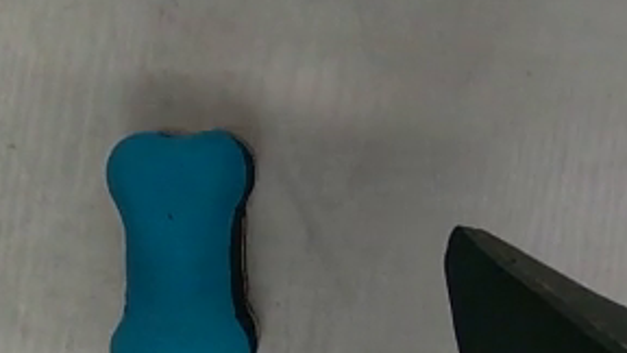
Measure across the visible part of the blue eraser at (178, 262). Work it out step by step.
Real span ≈ 3.3 cm
Edges: (126, 263), (243, 262)
Span in pixels = √((243 − 126)² + (263 − 262)²) = 117 px
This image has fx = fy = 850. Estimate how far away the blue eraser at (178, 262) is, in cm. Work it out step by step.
Depth = focal length × real span / span in pixels = 850 × 3.3 / 117 = 24.0 cm
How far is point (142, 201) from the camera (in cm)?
23.3
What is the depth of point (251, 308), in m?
0.250
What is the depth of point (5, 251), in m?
0.267
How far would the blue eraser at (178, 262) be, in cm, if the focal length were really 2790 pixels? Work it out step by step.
Depth = focal length × real span / span in pixels = 2790 × 3.3 / 117 = 78.7 cm
